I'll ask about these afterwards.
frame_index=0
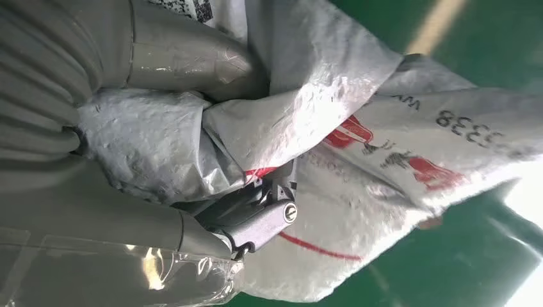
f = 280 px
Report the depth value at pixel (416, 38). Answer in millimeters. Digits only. 189
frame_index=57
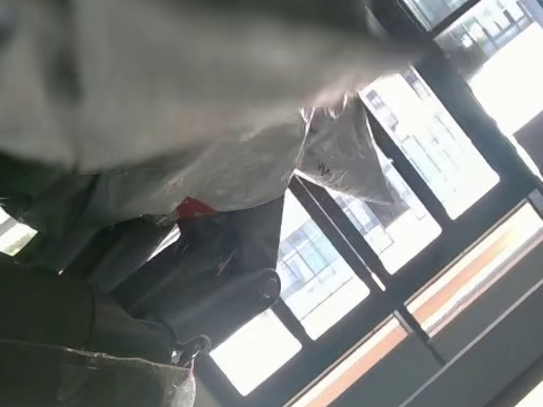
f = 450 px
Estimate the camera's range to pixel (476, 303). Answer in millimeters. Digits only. 2724
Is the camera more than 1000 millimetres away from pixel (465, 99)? yes
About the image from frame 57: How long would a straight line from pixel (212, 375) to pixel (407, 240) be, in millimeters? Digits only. 1400
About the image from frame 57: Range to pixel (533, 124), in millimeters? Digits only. 2664
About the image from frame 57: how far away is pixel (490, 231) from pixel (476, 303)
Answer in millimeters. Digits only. 430
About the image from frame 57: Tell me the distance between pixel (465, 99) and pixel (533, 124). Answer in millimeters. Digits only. 388
